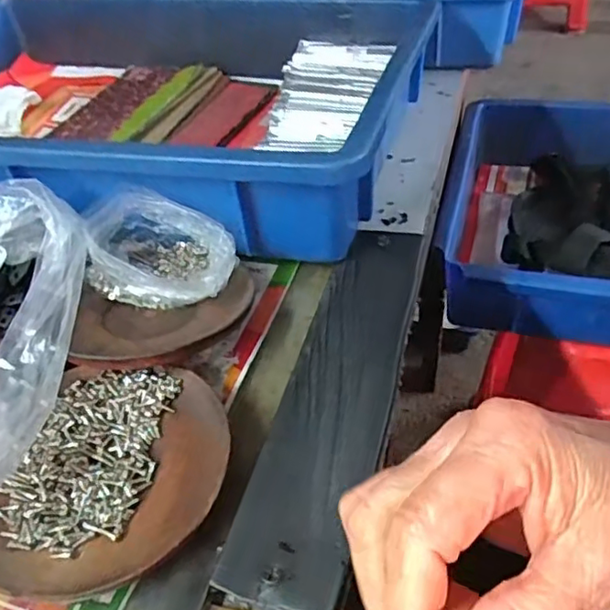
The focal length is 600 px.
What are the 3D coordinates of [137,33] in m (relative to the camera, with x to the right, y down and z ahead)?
(-0.163, -0.265, 0.587)

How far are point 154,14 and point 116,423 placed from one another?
429 mm

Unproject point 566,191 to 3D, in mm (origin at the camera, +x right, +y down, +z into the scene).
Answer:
(265, -115, 610)

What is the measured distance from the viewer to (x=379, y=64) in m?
0.50

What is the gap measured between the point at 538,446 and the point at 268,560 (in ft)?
0.38

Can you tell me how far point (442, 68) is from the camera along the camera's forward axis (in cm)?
56.3

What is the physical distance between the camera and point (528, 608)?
0.534 ft

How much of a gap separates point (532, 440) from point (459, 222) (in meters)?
0.38

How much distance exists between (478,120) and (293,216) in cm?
37.6

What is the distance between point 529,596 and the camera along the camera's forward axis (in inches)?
6.46

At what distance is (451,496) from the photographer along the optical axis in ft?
0.54

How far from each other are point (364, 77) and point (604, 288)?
244 millimetres

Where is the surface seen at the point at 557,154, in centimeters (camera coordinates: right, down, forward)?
(26.3, -15.7, 62.8)

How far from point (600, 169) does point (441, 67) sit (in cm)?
20.3

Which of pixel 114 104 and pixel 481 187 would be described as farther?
pixel 481 187

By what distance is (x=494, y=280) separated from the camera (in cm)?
44.7

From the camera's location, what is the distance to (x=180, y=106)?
1.705 ft

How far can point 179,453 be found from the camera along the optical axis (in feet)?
0.88

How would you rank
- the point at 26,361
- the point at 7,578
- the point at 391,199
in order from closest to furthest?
1. the point at 7,578
2. the point at 26,361
3. the point at 391,199

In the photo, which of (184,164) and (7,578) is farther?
(184,164)

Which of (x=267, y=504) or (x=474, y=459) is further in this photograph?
(x=267, y=504)

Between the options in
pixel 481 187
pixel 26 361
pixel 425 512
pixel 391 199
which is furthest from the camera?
pixel 481 187

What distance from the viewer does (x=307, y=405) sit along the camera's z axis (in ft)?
0.93
